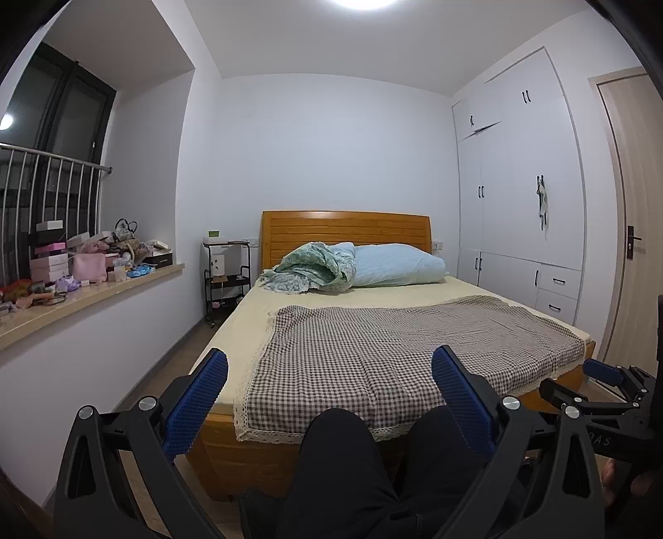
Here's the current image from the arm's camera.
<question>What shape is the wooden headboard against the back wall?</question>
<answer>Roughly rectangular</answer>
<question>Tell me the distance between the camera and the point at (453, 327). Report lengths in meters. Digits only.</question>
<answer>1.03</answer>
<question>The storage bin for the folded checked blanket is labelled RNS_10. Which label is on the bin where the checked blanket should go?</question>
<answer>RNS_10</answer>
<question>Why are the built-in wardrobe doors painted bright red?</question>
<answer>They're white, not red.</answer>
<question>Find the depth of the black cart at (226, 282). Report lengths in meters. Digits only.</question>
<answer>2.14</answer>
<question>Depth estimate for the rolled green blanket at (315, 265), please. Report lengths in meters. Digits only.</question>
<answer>1.64</answer>
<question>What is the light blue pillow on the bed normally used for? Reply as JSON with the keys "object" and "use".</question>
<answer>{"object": "pillow", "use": "supporting the head while sleeping"}</answer>
